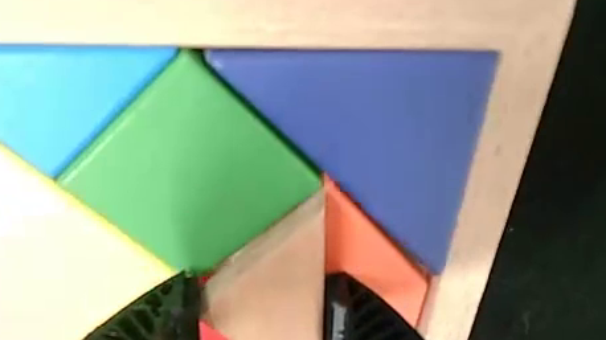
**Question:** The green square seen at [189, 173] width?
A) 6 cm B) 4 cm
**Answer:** B

